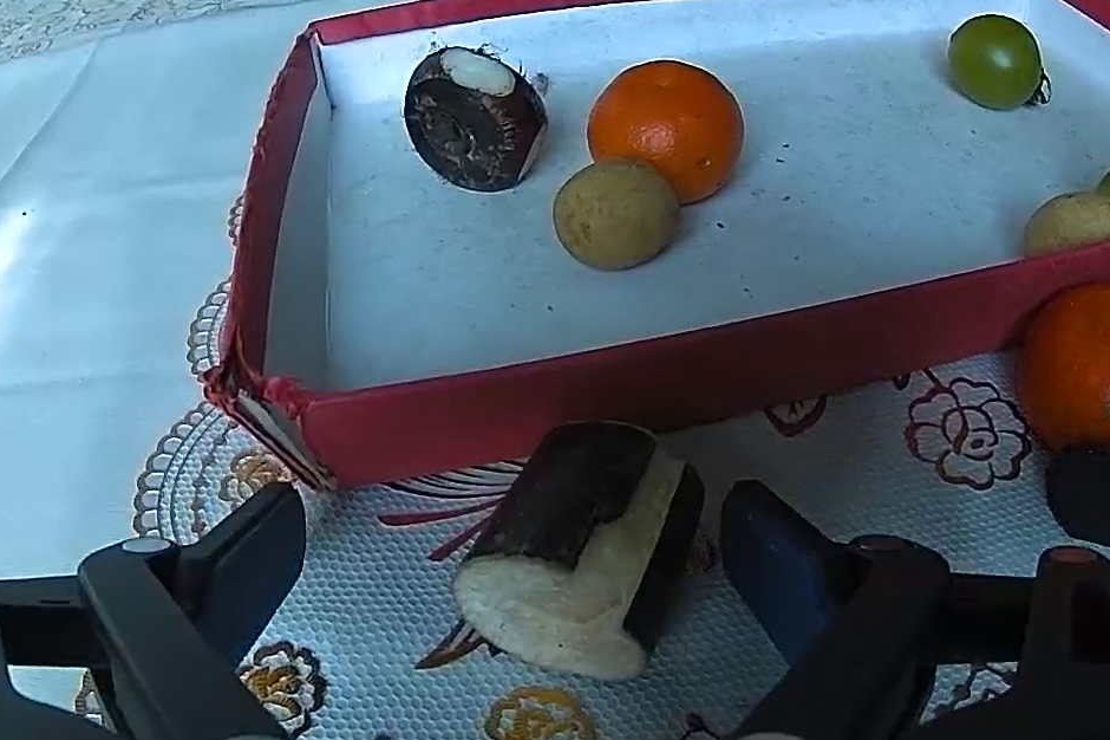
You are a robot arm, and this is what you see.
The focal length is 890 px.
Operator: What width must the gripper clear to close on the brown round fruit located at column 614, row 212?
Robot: About 31 millimetres
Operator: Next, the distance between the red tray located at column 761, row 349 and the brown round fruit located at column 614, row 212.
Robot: About 62 millimetres
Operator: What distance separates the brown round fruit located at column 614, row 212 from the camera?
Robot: About 213 millimetres
